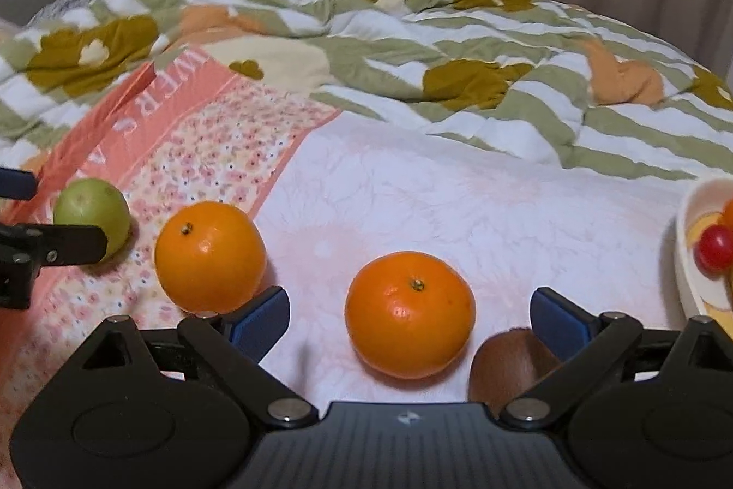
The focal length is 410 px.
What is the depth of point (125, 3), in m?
0.74
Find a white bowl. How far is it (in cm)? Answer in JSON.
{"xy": [715, 296], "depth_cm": 20.8}
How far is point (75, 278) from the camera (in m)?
0.19
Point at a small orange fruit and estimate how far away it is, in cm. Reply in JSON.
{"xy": [408, 311], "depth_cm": 16.0}
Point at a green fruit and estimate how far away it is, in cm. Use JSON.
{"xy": [88, 202], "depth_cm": 17.9}
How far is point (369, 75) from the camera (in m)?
0.65
